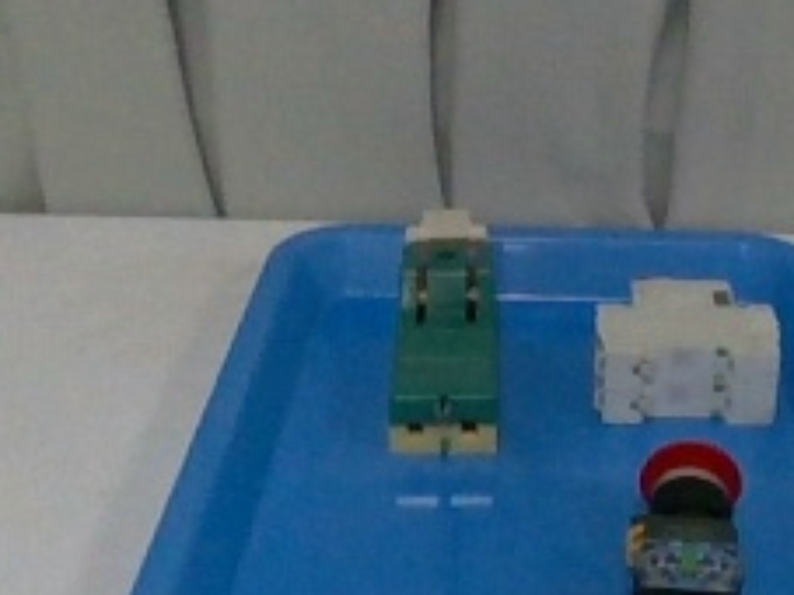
The physical width of the white breaker at x=687, y=348 comes out to 7.6 cm.
